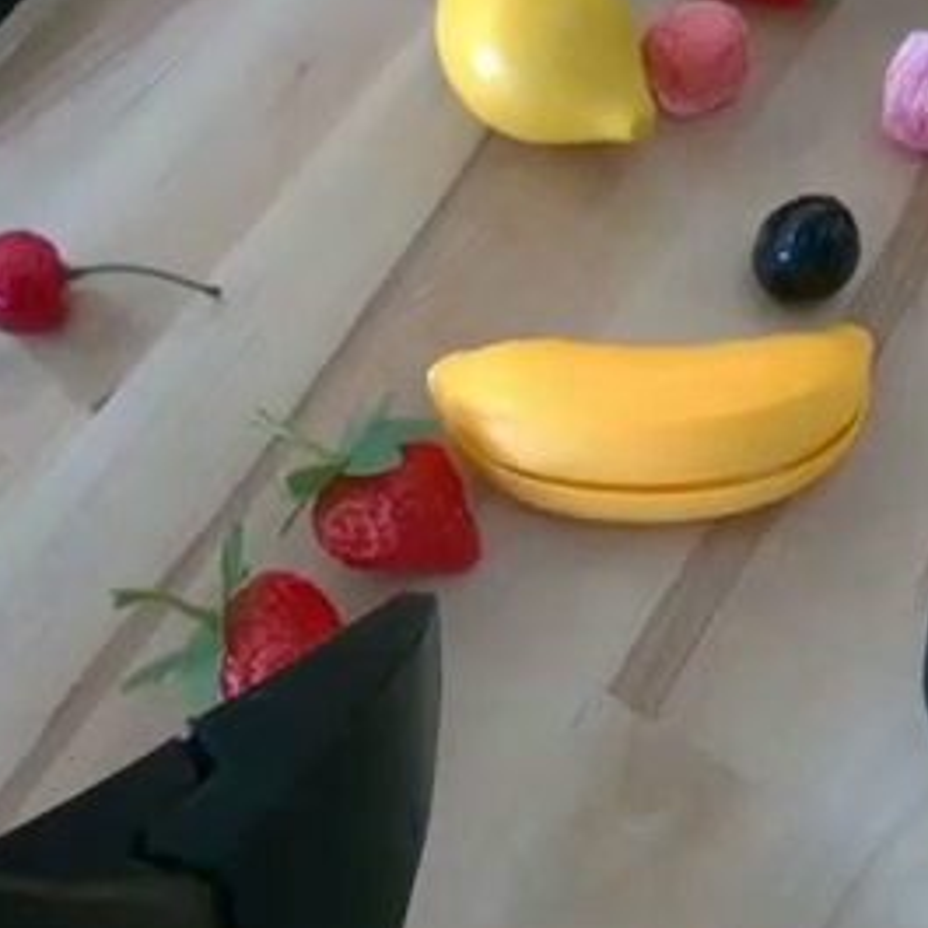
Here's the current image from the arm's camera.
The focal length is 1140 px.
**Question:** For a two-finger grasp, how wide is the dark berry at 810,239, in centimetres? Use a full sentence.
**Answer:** The dark berry at 810,239 has a width of 2.3 centimetres.

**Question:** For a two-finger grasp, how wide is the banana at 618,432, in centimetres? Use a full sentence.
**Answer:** The banana at 618,432 has a width of 3.5 centimetres.

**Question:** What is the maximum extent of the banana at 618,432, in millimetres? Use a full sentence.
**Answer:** The true length of the banana at 618,432, not its pixel size, is 87 millimetres.

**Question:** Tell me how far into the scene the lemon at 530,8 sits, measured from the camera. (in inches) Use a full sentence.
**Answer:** The range from the camera to the lemon at 530,8 is 9.9 inches.

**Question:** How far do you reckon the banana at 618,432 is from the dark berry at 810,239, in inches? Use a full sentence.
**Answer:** The distance separating the banana at 618,432 and the dark berry at 810,239 is roughly 2.6 inches.

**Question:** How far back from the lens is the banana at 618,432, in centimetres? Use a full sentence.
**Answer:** In this image, the depth of the banana at 618,432 is roughly 22.5 centimetres.

